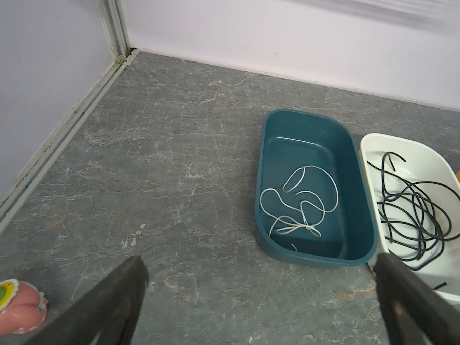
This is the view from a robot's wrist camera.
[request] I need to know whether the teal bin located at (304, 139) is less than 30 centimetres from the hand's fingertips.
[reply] no
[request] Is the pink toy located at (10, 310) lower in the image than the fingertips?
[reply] yes
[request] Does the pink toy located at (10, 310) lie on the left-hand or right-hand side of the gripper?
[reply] left
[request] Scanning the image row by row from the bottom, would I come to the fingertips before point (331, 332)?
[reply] no
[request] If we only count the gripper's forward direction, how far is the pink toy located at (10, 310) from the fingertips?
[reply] 6.3 centimetres
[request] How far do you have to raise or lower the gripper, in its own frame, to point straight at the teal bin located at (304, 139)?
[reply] down by 12.0 centimetres
